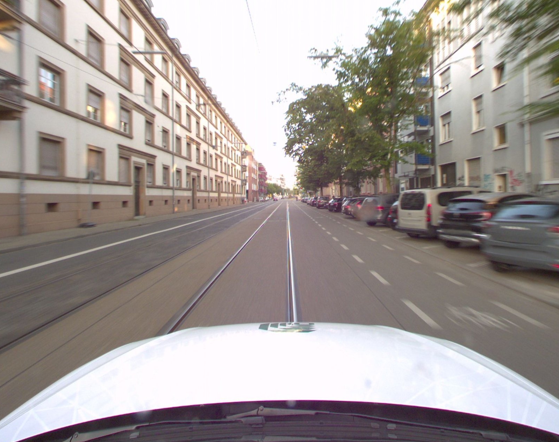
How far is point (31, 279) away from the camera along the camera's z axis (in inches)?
257

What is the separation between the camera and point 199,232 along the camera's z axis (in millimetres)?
14423

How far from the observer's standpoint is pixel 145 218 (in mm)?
23592

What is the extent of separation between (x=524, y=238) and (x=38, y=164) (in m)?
17.0

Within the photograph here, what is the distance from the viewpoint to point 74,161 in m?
16.7

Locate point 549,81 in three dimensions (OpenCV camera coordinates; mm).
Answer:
(3999, -2043, 4845)

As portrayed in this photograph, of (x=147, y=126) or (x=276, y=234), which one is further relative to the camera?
(x=147, y=126)

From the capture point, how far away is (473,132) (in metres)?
18.9

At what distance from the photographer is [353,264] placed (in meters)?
7.65

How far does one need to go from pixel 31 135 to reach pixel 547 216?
17.3 m

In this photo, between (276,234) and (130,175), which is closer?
(276,234)

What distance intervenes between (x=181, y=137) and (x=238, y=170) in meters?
39.3

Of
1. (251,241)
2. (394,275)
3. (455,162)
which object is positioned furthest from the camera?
(455,162)

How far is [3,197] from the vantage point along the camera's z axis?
12.7m

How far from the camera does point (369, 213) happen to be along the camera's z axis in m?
16.8

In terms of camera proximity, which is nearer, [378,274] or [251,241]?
[378,274]

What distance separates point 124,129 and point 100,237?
11.9 meters

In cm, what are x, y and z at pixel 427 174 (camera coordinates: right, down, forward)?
(1124, -351, 2546)

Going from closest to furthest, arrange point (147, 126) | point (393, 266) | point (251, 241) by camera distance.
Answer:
point (393, 266)
point (251, 241)
point (147, 126)

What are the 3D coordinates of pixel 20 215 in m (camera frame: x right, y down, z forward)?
(-10.21, -0.24, 13.44)

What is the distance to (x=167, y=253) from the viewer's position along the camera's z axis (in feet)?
30.5

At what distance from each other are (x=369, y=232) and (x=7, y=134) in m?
14.6

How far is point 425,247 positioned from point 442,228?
2.36ft
